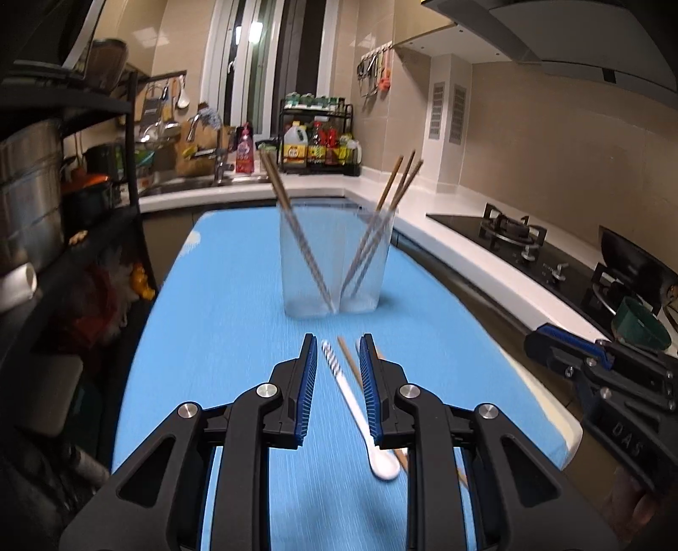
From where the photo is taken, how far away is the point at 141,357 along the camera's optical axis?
252mm

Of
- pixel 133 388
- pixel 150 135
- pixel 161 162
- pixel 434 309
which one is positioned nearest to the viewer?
pixel 133 388

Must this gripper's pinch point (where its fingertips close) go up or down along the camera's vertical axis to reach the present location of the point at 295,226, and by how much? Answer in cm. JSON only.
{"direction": "up", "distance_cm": 9.4}

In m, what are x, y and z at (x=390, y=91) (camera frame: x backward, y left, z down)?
(-0.945, -0.229, -0.831)

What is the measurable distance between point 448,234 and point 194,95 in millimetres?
1445

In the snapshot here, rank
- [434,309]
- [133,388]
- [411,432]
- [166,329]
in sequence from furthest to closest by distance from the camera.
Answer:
[434,309] → [166,329] → [133,388] → [411,432]

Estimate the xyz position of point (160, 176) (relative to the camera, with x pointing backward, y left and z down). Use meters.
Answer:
(-1.103, 0.984, -0.547)

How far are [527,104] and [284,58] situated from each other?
52.57 inches

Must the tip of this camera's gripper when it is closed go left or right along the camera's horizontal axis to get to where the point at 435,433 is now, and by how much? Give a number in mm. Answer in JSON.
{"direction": "right", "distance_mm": 27}

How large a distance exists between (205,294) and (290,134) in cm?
110.1

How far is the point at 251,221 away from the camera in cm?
69.0

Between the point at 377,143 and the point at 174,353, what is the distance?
118.8cm

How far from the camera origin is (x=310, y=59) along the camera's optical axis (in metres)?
1.177

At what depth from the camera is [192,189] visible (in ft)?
3.552

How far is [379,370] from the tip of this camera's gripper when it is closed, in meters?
0.039

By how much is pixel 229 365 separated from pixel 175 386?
72mm

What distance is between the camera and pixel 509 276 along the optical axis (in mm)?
411

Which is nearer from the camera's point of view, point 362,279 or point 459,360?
point 459,360

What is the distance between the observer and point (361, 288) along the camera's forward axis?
1.242ft

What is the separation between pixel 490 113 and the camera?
2.785 ft

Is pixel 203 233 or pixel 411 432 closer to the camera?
pixel 411 432

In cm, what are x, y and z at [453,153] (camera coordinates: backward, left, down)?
(-104.5, -53.0, -57.6)

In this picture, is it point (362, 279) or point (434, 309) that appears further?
point (434, 309)

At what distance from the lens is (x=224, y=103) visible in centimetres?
118.0

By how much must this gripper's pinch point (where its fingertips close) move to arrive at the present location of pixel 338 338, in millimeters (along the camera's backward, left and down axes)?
(-200, 2, 46)

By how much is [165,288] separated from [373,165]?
1.100 meters

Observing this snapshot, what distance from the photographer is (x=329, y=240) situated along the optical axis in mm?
327
